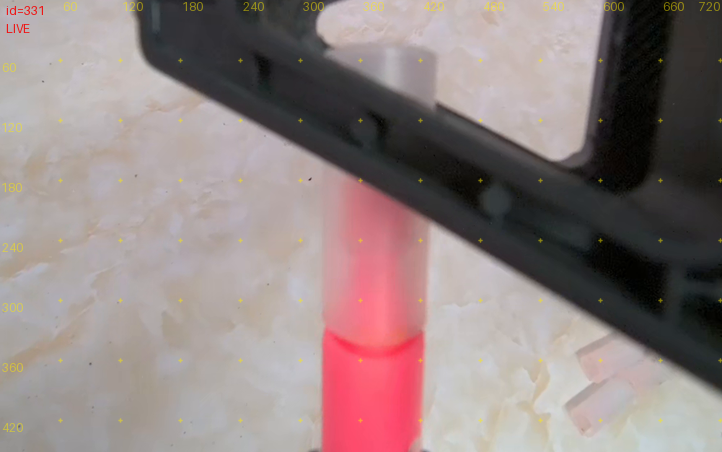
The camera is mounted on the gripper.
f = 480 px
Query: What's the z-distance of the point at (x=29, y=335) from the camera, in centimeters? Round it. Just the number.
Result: 26
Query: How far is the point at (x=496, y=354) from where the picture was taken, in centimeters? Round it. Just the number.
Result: 29
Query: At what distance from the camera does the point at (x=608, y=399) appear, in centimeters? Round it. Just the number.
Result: 29
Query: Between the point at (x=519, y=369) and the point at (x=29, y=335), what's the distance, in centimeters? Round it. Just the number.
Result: 27
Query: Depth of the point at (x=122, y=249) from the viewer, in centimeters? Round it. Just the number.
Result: 29
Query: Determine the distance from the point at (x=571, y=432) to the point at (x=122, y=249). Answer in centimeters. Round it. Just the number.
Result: 28
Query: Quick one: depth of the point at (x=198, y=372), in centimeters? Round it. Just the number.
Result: 26
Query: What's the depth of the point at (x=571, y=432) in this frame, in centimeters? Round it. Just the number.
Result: 28
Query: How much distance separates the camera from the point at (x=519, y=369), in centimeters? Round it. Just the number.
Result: 29
